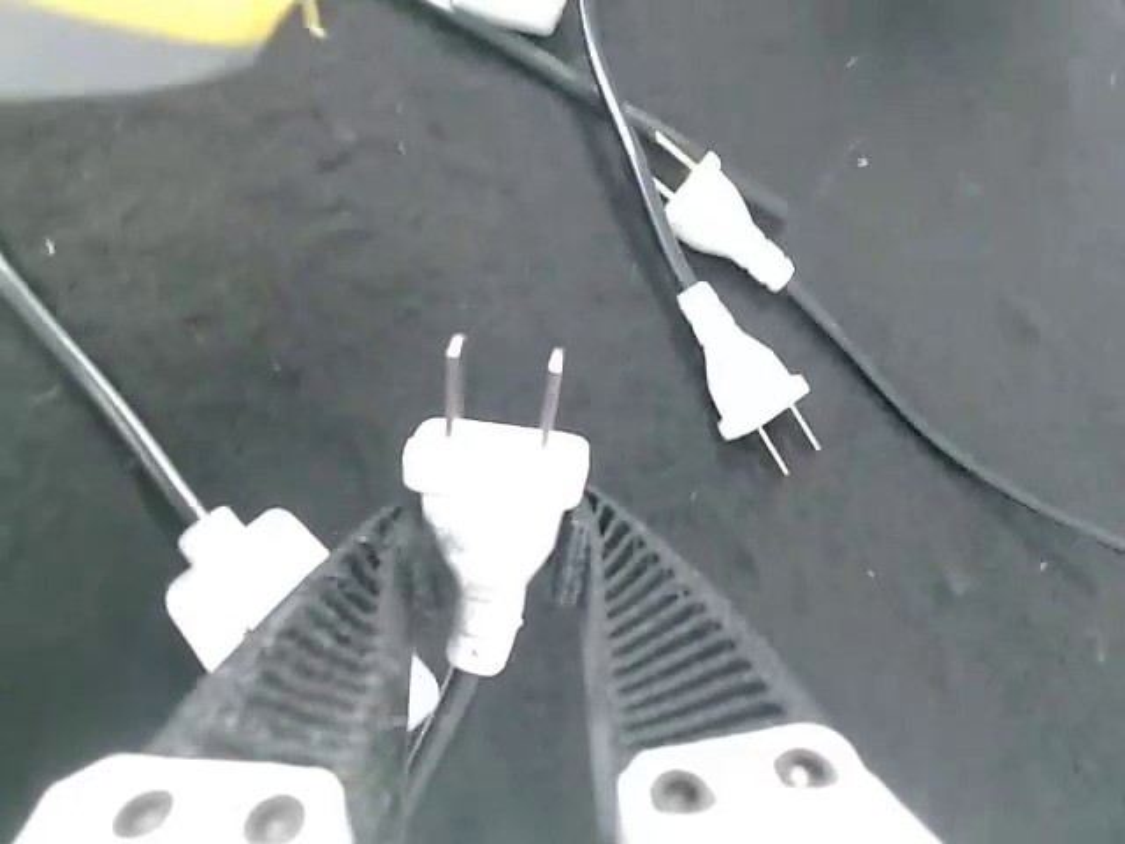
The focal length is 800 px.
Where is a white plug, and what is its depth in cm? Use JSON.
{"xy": [709, 215], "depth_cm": 21.3}
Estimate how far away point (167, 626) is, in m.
0.158
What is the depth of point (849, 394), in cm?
22.5
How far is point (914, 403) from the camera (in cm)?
23.1
